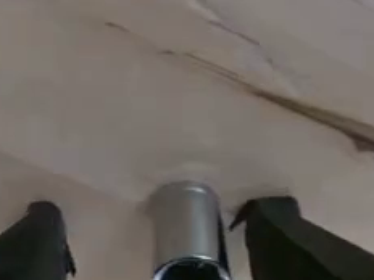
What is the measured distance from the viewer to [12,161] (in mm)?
98

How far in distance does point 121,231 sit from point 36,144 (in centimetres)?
2.7

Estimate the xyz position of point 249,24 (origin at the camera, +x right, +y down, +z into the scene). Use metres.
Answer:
(0.010, -0.019, 0.086)

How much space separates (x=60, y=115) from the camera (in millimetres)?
93

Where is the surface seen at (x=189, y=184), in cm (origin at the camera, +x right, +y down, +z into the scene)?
(0.0, 0.9, 10.3)

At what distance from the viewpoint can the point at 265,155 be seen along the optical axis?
0.331ft

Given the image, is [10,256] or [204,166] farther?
[204,166]

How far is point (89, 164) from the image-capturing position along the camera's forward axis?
0.10 meters

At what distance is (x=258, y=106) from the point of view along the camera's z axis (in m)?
0.10

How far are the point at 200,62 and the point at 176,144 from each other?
0.02 metres

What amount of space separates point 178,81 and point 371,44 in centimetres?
3.2

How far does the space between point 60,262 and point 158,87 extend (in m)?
0.04

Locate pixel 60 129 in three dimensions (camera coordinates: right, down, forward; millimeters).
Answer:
(-23, -2, 94)

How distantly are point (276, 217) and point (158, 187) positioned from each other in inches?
0.90

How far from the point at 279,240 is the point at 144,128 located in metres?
0.03

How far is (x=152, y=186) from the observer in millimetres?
103

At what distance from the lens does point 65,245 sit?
0.318 ft

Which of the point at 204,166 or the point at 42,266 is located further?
the point at 204,166

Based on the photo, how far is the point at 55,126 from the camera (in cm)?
9.4

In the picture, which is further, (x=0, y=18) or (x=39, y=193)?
(x=39, y=193)

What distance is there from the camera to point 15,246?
0.08 metres
